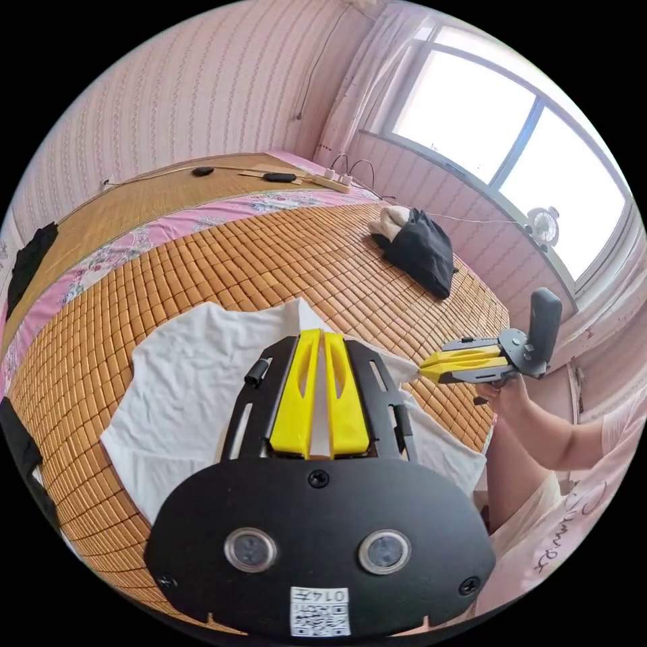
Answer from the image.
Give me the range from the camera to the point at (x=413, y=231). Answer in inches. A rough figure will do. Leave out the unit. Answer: 19
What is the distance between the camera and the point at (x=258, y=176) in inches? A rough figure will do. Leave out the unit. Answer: 27
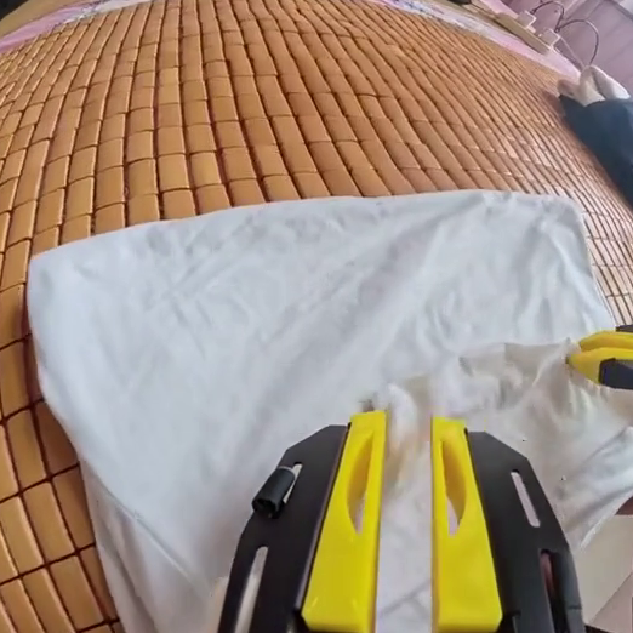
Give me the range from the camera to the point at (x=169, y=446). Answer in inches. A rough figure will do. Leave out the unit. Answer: 7
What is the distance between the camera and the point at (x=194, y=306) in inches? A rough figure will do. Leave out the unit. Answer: 8
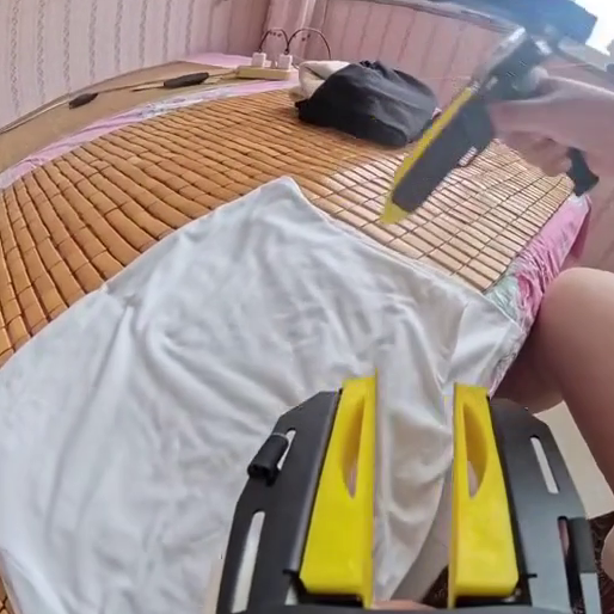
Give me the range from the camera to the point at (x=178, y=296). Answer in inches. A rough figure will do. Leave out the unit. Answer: 13
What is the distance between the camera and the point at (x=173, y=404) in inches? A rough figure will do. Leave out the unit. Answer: 10
